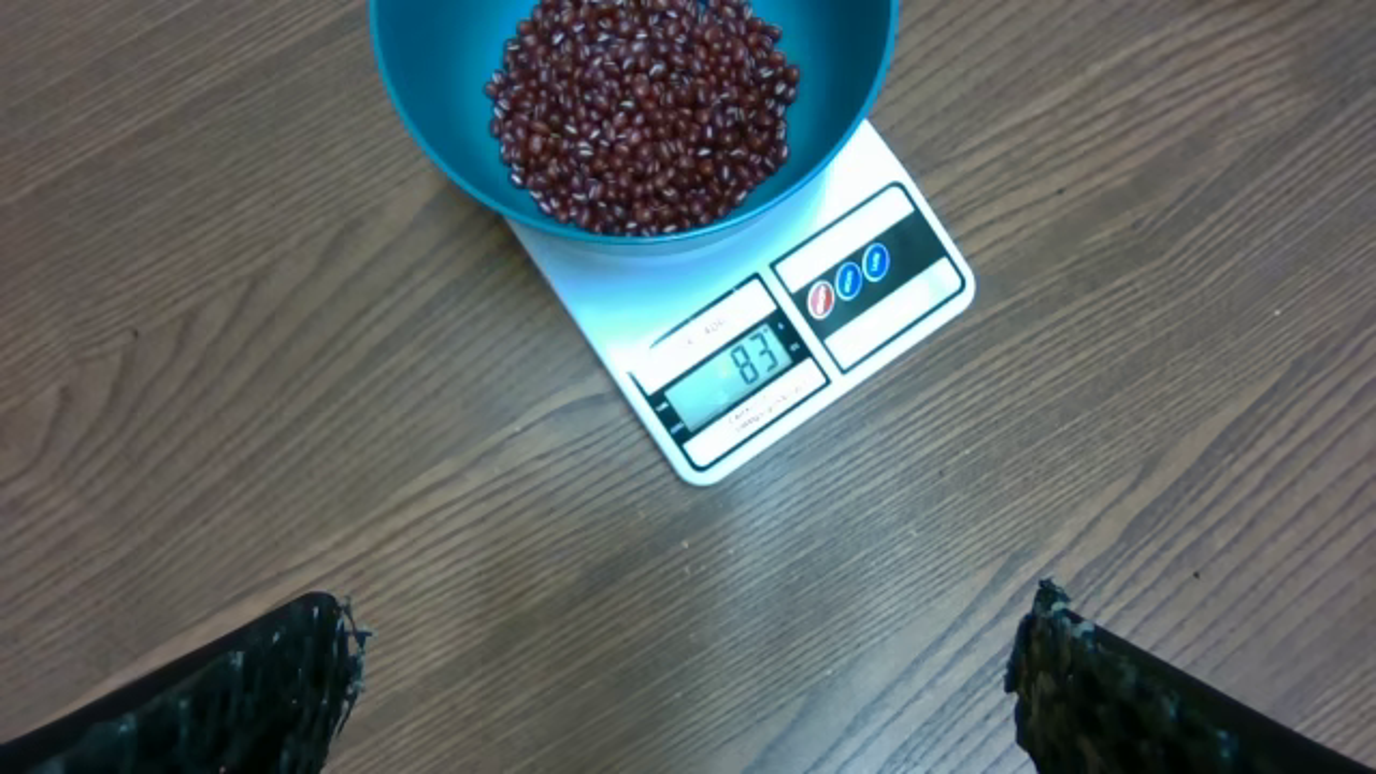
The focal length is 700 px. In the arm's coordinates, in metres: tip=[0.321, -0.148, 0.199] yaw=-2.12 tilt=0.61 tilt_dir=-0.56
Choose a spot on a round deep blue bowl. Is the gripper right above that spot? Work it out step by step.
Round deep blue bowl: pixel (437, 35)
Going straight down, the gripper lands at: (683, 542)
Offset right in the image ≈ -0.090 m
Offset up in the image ≈ 0.182 m
Image right, in the arm's axes = (cos(yaw), sin(yaw)) = (cos(-2.12), sin(-2.12)) = (-0.522, -0.853)
Image up, in the arm's axes = (-sin(yaw), cos(yaw)) = (0.853, -0.522)
Move = offset right × image right + offset up × image up = -0.090 × (-0.522, -0.853) + 0.182 × (0.853, -0.522) = (0.202, -0.018) m
New position = tip + move = (0.321, -0.148) + (0.202, -0.018) = (0.523, -0.166) m
Length of the move = √(0.202² + (-0.018)²) = 0.203 m
Lined up (within 0.02 m)? 0.203 ≥ 0.02, so no
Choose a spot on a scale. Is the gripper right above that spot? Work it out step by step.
Scale: pixel (742, 321)
Going straight down, the gripper lands at: (683, 542)
Offset right in the image ≈ 0.024 m
Offset up in the image ≈ 0.091 m
Image right, in the arm's axes = (cos(yaw), sin(yaw)) = (cos(-2.12), sin(-2.12)) = (-0.522, -0.853)
Image up, in the arm's axes = (-sin(yaw), cos(yaw)) = (0.853, -0.522)
Move = offset right × image right + offset up × image up = 0.024 × (-0.522, -0.853) + 0.091 × (0.853, -0.522) = (0.065, -0.068) m
New position = tip + move = (0.321, -0.148) + (0.065, -0.068) = (0.386, -0.216) m
Length of the move = √(0.065² + (-0.068)²) = 0.094 m
Lined up (within 0.02 m)? 0.094 ≥ 0.02, so no
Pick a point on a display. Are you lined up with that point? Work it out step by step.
Display: pixel (753, 362)
Going straight down, the gripper lands at: (683, 542)
Offset right in the image ≈ 0.028 m
Offset up in the image ≈ 0.075 m
Image right, in the arm's axes = (cos(yaw), sin(yaw)) = (cos(-2.12), sin(-2.12)) = (-0.522, -0.853)
Image up, in the arm's axes = (-sin(yaw), cos(yaw)) = (0.853, -0.522)
Move = offset right × image right + offset up × image up = 0.028 × (-0.522, -0.853) + 0.075 × (0.853, -0.522) = (0.049, -0.063) m
New position = tip + move = (0.321, -0.148) + (0.049, -0.063) = (0.370, -0.211) m
Length of the move = √(0.049² + (-0.063)²) = 0.080 m
Lined up (within 0.02 m)? 0.080 ≥ 0.02, so no
